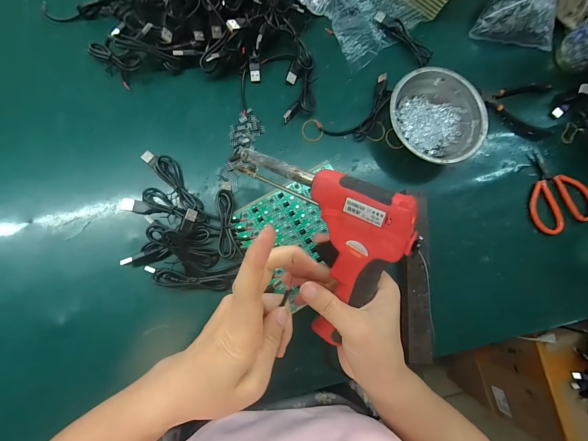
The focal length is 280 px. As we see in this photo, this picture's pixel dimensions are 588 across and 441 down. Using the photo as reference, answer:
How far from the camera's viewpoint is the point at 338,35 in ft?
1.133

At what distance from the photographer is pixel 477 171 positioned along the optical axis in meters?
0.380

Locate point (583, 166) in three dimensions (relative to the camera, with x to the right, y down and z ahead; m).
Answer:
(0.417, -0.077, 0.397)

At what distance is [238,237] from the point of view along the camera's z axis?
1.105 ft

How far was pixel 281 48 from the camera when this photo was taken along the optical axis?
0.382m

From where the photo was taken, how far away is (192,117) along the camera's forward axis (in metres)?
0.353

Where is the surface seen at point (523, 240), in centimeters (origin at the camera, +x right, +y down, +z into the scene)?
(30.7, 2.6, 36.9)

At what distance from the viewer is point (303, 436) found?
227mm

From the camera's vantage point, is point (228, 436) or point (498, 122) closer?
point (228, 436)

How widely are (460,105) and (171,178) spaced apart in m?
0.388

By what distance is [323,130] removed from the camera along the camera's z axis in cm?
37.0

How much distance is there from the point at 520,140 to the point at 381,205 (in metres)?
0.343

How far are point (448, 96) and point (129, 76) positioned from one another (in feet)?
1.373

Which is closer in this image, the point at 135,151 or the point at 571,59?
the point at 135,151

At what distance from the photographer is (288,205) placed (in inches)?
13.81

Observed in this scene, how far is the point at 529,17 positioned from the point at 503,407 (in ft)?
3.157

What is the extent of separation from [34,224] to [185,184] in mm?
174

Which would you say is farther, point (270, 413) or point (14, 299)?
point (14, 299)

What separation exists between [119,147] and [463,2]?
0.569 m

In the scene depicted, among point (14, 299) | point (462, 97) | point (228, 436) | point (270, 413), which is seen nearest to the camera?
point (228, 436)

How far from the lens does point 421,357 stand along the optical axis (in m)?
0.318

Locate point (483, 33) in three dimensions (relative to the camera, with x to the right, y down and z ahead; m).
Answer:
(0.279, -0.276, 0.408)

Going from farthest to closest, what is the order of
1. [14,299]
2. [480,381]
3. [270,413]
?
[480,381] > [14,299] > [270,413]
